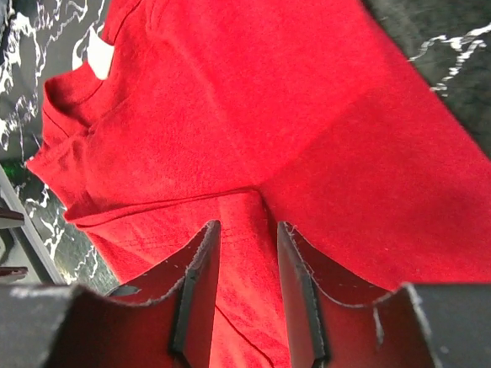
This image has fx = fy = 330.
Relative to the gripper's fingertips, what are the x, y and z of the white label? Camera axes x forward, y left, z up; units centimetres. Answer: (6.0, 9.5, 10.5)
